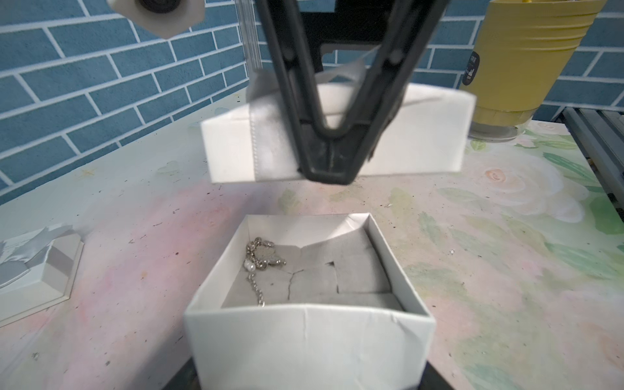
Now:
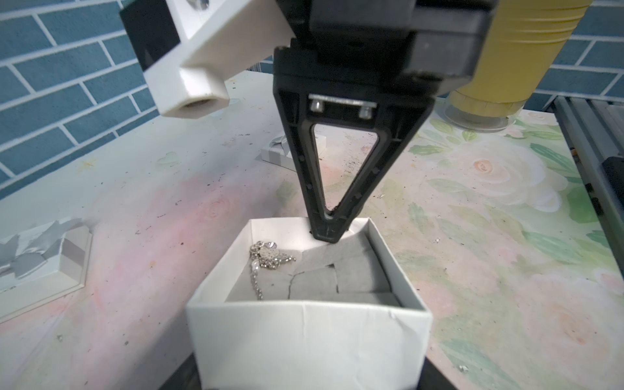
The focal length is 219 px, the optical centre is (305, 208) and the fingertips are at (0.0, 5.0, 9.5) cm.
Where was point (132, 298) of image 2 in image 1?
[119, 312]
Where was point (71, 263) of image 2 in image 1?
[57, 273]
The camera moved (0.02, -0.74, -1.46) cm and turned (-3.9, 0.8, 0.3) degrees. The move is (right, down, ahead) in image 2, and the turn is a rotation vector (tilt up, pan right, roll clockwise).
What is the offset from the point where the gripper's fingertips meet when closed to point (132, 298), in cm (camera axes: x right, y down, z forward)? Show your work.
Same point in image 1: (119, 312)
Lens distortion: small, but non-square pixels can throw off triangulation
Depth: about 20.4 cm
Right of the camera: about -16.1 cm
Down from the camera: about 7.8 cm
Offset = (right, down, depth) - fingertips = (-16.1, 7.8, 20.4) - (0.0, 5.0, 9.5) = (-16.1, 2.8, 10.9) cm
Would closing now pinch that exact spot? no
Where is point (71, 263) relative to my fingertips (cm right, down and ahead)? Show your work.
Same point in image 1: (57, 273)
Lens distortion: small, but non-square pixels can throw off triangulation
Depth: about 20.9 cm
Right of the camera: about -22.4 cm
Down from the camera: about 4.8 cm
Offset = (right, down, depth) - fingertips = (-22.4, 4.8, 20.9) - (0.0, 5.0, 9.5) = (-22.4, -0.2, 11.4) cm
Would closing now pinch that exact spot? no
